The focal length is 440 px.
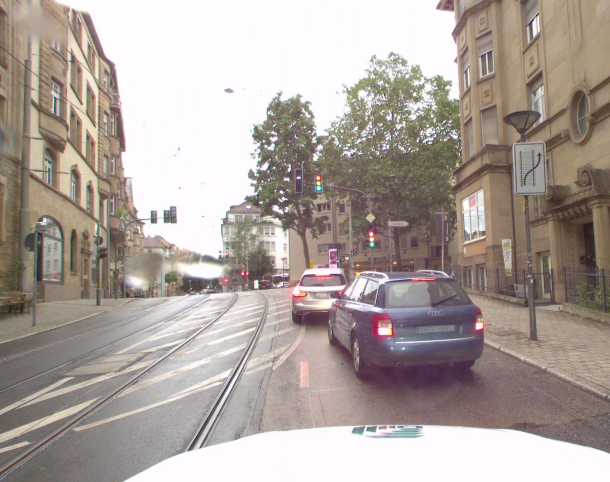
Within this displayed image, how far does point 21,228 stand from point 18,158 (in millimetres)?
3007

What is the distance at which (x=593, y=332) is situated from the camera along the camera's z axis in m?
7.55

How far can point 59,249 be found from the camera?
26.1 m

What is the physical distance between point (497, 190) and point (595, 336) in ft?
35.7

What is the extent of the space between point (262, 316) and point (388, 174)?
31667 millimetres

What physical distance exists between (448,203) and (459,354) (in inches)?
1534

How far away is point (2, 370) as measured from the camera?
839 cm

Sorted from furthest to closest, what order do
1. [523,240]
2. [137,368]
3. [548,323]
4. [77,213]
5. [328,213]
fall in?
[328,213] → [77,213] → [523,240] → [548,323] → [137,368]

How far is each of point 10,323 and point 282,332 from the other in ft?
34.7

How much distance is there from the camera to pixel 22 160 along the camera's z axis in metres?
20.7

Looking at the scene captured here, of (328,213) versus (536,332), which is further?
(328,213)

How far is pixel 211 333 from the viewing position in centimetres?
1103

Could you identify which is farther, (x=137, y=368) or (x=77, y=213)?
(x=77, y=213)

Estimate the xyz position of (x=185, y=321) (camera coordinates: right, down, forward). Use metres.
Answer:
(-3.42, 2.44, 13.96)

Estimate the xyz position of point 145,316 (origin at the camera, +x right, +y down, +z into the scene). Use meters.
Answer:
(-5.57, 2.77, 17.14)

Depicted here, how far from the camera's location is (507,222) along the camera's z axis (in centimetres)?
1685

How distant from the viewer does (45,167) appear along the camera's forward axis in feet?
81.3

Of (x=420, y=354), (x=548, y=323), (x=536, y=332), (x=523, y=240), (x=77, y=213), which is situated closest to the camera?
(x=420, y=354)

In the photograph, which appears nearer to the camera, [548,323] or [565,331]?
[565,331]

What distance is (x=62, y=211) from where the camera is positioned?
26.4 meters

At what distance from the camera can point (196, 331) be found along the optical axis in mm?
11487

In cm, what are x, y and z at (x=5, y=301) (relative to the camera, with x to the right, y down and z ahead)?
(-1050, 223, 1792)

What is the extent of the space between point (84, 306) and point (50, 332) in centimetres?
922
